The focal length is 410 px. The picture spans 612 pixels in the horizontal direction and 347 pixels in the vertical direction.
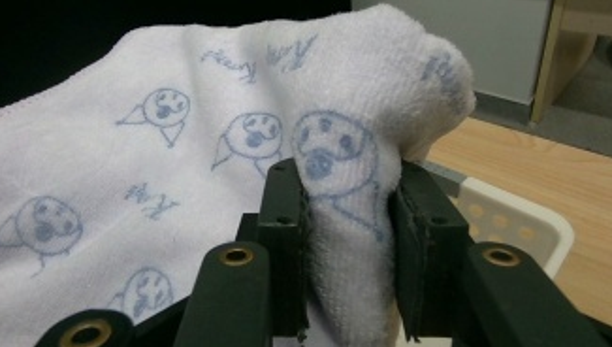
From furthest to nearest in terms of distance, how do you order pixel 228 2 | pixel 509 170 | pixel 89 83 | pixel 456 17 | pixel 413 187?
pixel 456 17, pixel 228 2, pixel 509 170, pixel 89 83, pixel 413 187

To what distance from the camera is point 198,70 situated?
0.153 m

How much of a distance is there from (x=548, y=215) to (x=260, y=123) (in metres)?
0.176

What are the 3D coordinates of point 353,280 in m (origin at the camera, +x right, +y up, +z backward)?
(0.010, -0.022, -0.085)

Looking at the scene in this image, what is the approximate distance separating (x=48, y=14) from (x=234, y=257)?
0.945m

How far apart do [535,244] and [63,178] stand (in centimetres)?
22.5

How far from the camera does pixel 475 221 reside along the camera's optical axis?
0.247 m

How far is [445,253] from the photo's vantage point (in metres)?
0.075

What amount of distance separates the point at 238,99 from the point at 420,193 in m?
0.069

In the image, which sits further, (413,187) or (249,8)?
(249,8)

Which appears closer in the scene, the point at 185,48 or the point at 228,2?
the point at 185,48

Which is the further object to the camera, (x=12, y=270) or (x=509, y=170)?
(x=509, y=170)

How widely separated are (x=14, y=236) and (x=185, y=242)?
0.169 ft

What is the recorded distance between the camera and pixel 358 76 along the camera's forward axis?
91mm

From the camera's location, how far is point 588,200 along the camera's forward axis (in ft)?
1.063

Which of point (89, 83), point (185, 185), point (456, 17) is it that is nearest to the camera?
point (185, 185)

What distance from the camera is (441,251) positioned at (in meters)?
0.075

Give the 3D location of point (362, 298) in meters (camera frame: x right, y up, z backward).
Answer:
(0.012, -0.026, -0.085)

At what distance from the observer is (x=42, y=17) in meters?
0.798

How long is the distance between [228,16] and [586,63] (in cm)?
138.5

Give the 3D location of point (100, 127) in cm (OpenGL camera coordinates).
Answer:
(-7.2, 1.6, -14.2)

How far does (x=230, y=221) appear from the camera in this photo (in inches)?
3.89

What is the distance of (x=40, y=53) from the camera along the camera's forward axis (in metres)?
0.814
